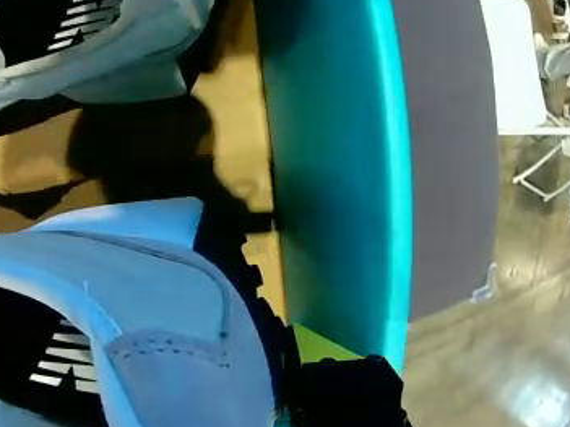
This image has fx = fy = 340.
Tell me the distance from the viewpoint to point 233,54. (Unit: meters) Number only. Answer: 0.204
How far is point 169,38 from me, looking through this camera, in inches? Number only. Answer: 5.1
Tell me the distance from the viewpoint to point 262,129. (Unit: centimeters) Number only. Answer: 22.0
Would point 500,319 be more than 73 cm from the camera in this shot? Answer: yep
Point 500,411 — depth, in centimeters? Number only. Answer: 197.6
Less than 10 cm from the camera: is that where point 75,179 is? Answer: nope
